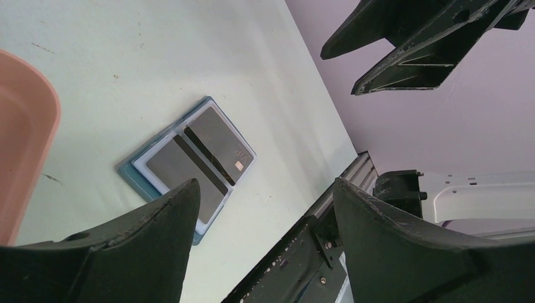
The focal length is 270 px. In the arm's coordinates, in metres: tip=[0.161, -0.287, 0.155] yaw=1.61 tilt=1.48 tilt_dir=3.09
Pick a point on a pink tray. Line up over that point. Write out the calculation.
Pink tray: pixel (28, 97)
Where the gripper would land: (139, 234)
Offset right in the picture ≈ -0.109 m
Offset up in the picture ≈ 0.068 m
Picture right, in the arm's axes = (cos(yaw), sin(yaw)) = (cos(1.61), sin(1.61)) = (-0.039, 0.999)
Picture up, in the arm's axes = (-sin(yaw), cos(yaw)) = (-0.999, -0.039)
Move = offset right × picture right + offset up × picture up = -0.109 × (-0.039, 0.999) + 0.068 × (-0.999, -0.039) = (-0.064, -0.112) m
Goal = tip + move = (0.161, -0.287) + (-0.064, -0.112) = (0.097, -0.399) m
Length of the move = √((-0.064)² + (-0.112)²) = 0.129 m
Lined up already (within 0.02 m)? 0.129 ≥ 0.02, so no
